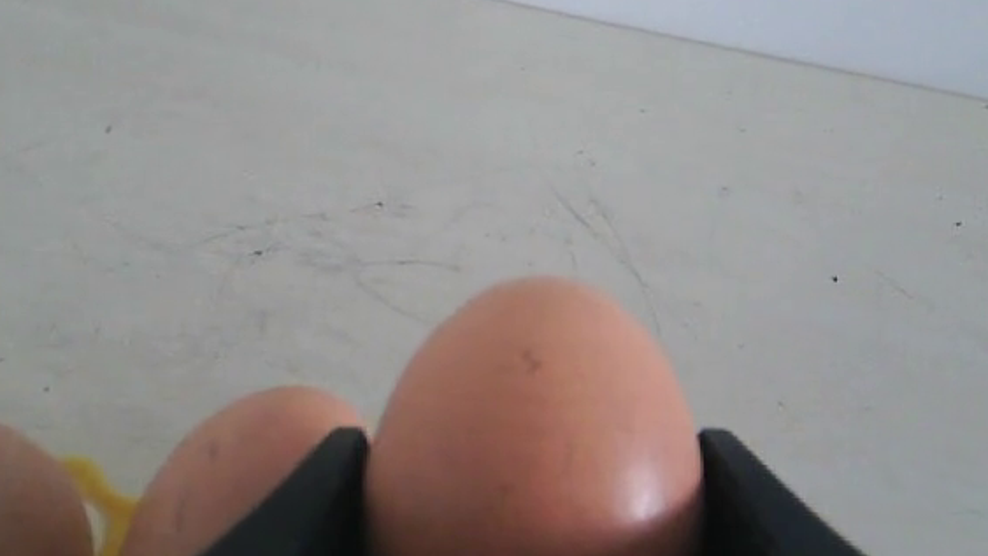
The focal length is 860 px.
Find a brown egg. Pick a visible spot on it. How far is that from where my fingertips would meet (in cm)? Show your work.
Where the fingertips would meet: at (531, 488), depth ≈ 12.0 cm
Brown egg: at (536, 467), depth ≈ 8.9 cm
Forward = object depth - fingertip depth = 8.9 - 12.0 = -3.1 cm
Right of the fingertips ≈ 0.1 cm
Down from the fingertips ≈ -1.0 cm
Straight-line distance = √(forward² + right² + down²) = √((-3.1)² + 0.1² + (-1.0)²) = 3.3 cm
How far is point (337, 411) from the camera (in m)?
0.15
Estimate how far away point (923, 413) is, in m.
0.24
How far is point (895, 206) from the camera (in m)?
0.29
